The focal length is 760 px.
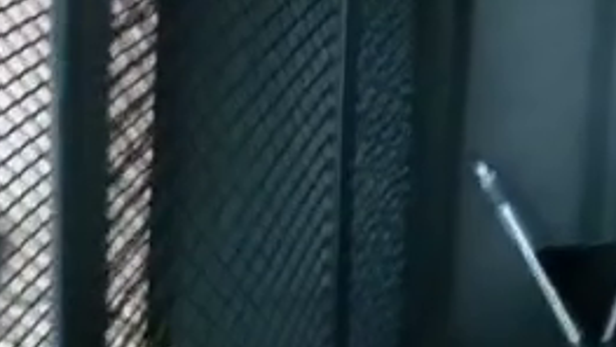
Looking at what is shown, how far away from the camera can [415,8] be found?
0.512ft

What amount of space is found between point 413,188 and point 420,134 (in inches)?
0.43

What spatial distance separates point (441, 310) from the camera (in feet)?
0.491

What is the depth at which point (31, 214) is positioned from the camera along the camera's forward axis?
18.5 cm

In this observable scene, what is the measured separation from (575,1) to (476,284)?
0.191 ft

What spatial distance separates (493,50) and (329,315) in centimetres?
6.3

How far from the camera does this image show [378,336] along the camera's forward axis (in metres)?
0.154

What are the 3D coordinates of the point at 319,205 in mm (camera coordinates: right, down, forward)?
(3, 7, 160)

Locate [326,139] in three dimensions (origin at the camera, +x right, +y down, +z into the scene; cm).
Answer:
(0.5, -0.7, 16.1)

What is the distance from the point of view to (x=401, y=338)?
15.2cm

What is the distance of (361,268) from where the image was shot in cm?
15.6

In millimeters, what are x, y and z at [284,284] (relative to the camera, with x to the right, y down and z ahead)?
(-4, 24, 162)

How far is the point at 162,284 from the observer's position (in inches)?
6.70

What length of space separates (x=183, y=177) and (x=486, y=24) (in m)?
0.071

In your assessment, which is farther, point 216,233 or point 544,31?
point 216,233

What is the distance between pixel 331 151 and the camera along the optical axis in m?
0.160

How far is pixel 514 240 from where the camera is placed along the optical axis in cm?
14.5

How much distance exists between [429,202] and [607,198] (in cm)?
3.5

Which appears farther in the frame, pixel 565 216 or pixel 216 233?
pixel 216 233
